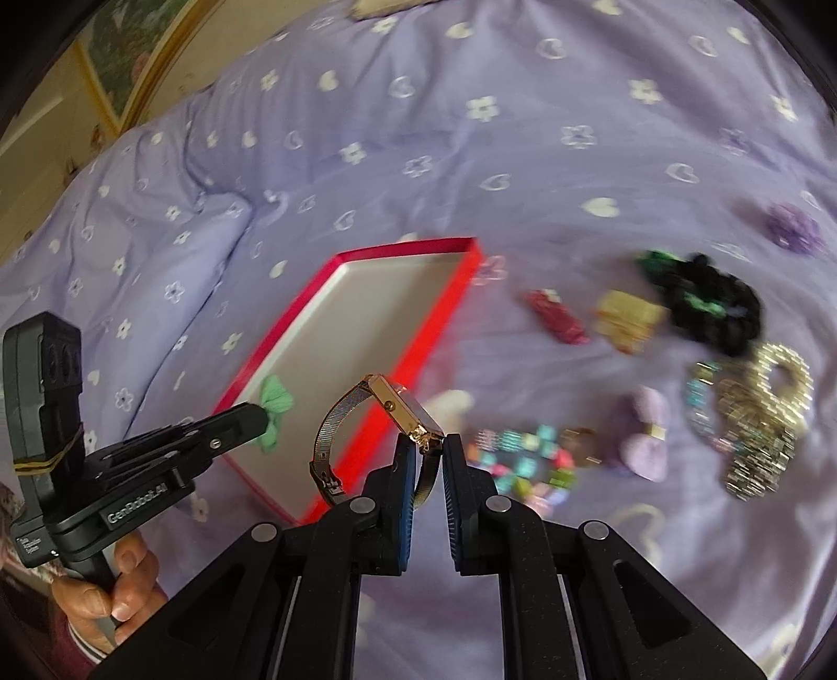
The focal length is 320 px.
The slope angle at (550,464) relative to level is 6°.
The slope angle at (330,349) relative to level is 4°.
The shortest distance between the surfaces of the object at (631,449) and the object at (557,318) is 55 mm.
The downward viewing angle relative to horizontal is 44°.
